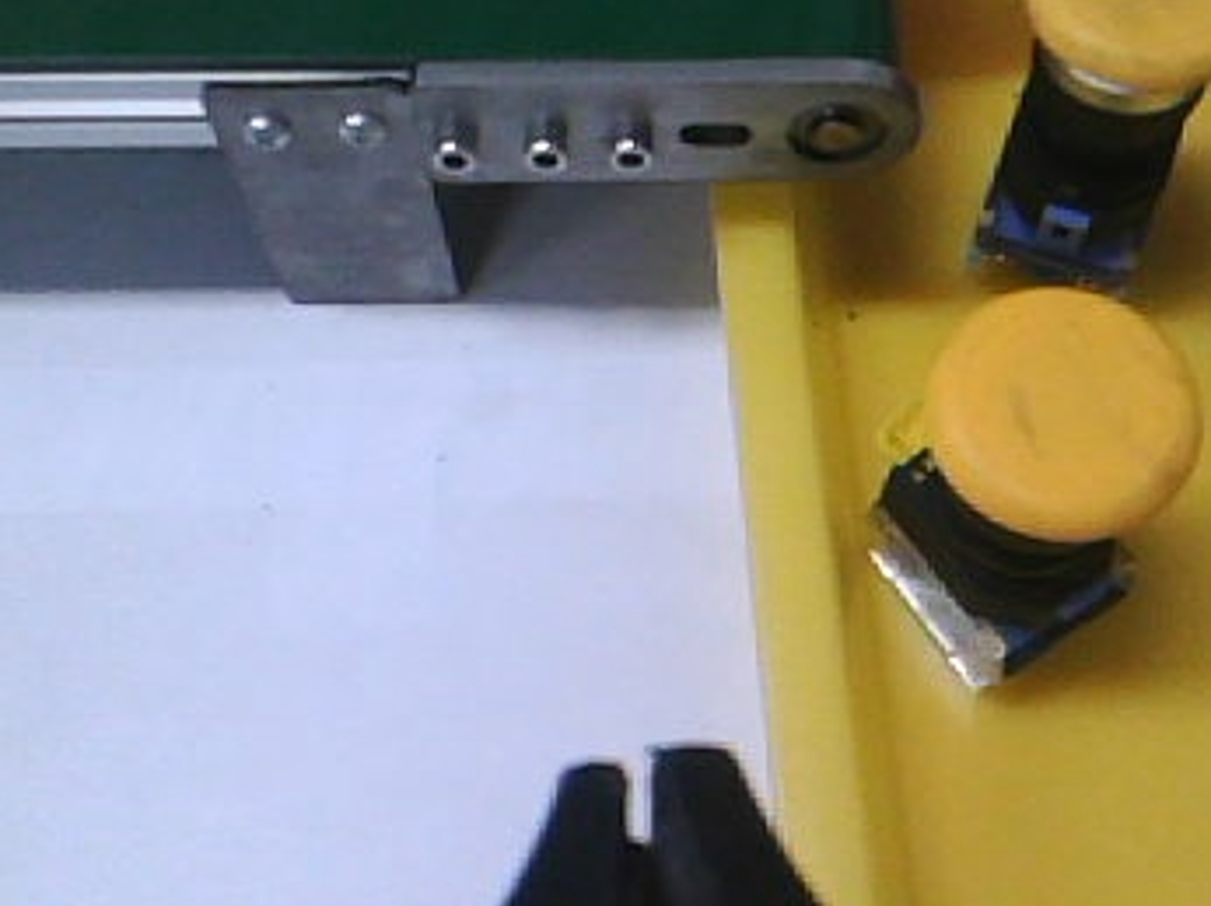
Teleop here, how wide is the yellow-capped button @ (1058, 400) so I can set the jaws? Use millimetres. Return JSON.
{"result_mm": 36}
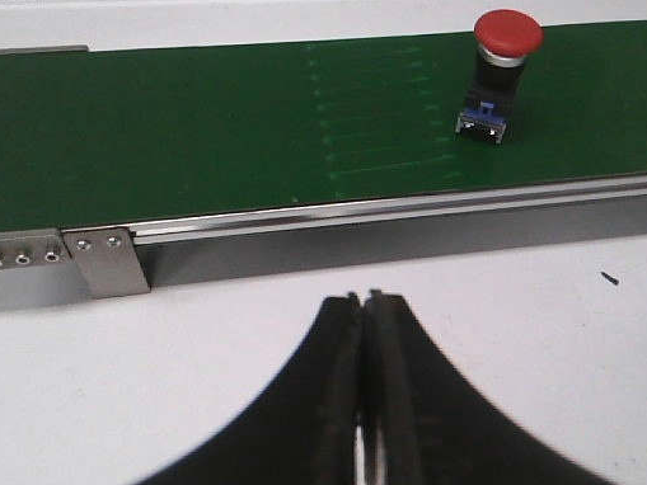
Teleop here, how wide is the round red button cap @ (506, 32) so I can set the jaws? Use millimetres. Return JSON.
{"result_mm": 36}
